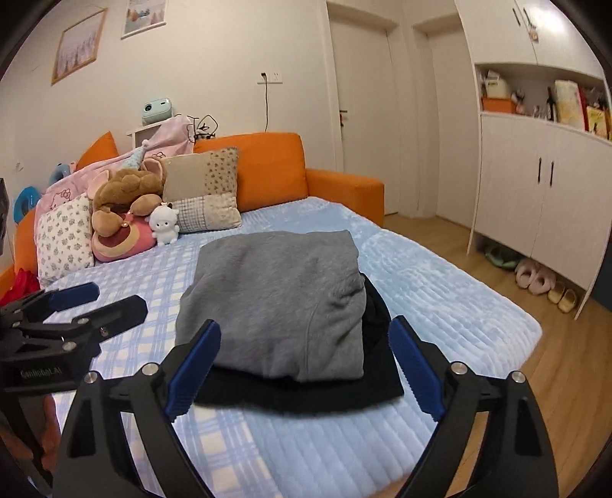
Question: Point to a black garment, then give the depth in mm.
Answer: (306, 395), 231mm

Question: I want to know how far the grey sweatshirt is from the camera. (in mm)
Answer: 241mm

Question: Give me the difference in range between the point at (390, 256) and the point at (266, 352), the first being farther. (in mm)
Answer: 302mm

